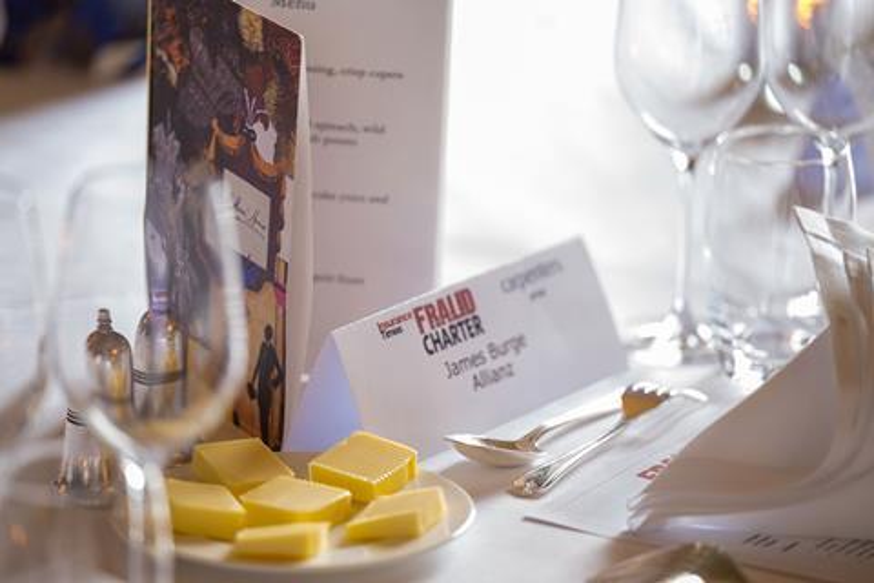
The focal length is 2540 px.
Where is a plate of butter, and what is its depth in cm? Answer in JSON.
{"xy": [312, 505], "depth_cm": 94.7}
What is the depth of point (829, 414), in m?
0.99
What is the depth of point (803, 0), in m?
1.15
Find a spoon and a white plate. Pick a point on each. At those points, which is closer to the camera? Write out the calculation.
Spoon: pixel (528, 439), depth ≈ 106.6 cm
White plate: pixel (335, 545), depth ≈ 93.9 cm
Compare the depths: 93.9 < 106.6
Closer: white plate
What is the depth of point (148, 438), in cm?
83.8
